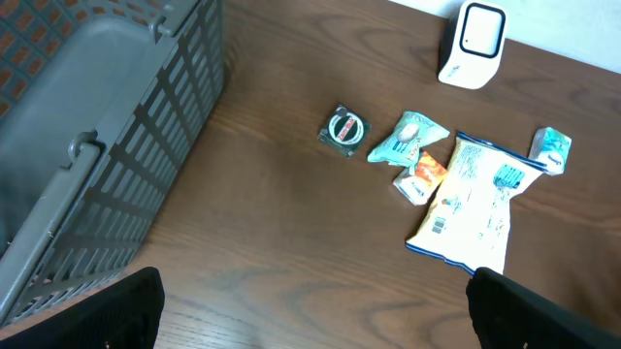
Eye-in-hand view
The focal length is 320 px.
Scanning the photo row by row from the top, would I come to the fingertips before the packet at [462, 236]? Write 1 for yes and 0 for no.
0
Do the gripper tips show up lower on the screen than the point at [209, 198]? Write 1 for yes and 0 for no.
1
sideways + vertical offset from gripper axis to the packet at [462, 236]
20.9cm right; 19.9cm down
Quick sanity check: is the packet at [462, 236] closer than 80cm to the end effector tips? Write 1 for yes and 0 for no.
1
